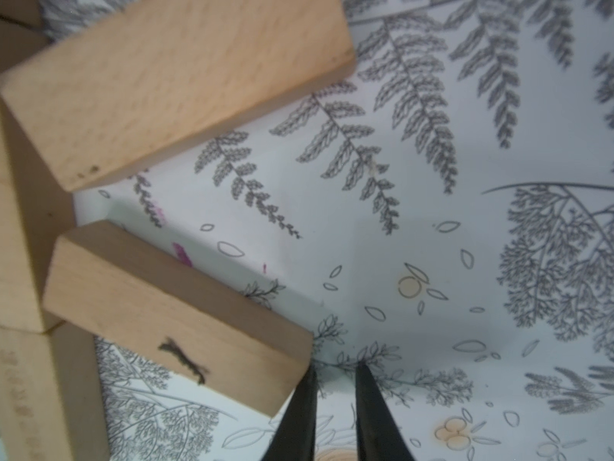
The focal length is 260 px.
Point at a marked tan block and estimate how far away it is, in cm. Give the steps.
Location: (120, 289)
Endpoints: (54, 254), (300, 377)
Size in the image = √((300 − 54)² + (377 − 254)²) = 275 px
Actual size ≈ 7.5 cm
Depth = focal length × actual size / size in the image = 260 × 7.5 / 275 = 7.1 cm
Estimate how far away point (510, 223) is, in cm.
7.8
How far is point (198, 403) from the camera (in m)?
0.102
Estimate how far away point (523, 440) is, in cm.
10.5
